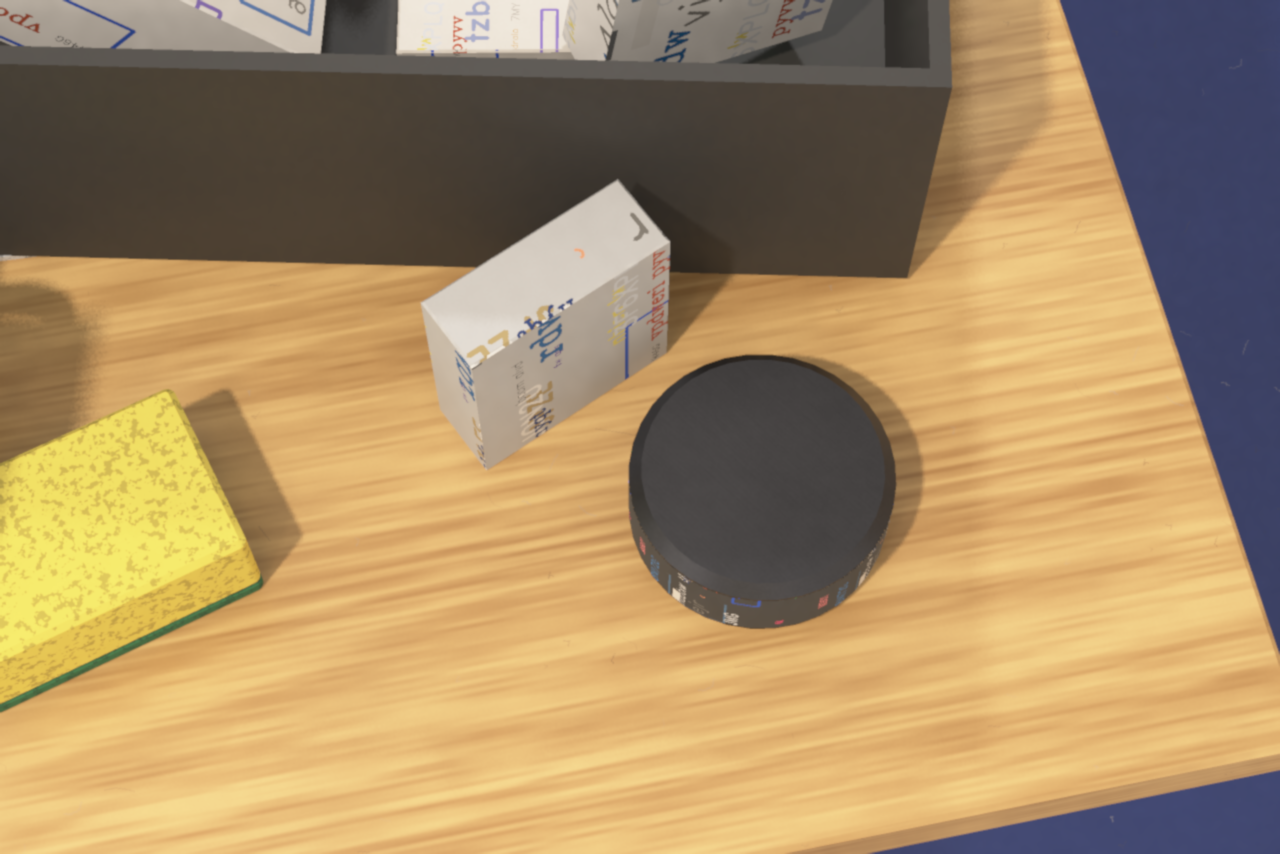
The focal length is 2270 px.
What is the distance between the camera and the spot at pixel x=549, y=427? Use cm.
About 75.8 cm
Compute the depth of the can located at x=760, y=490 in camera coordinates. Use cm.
About 71.3 cm
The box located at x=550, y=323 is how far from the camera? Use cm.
About 69.2 cm
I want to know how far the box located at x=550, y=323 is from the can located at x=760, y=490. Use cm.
About 8.6 cm
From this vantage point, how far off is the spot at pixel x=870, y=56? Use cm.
About 81.5 cm
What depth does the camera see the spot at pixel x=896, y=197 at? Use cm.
About 73.2 cm
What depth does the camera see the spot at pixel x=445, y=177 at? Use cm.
About 72.8 cm
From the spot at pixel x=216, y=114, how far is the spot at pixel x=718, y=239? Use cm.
About 17.2 cm
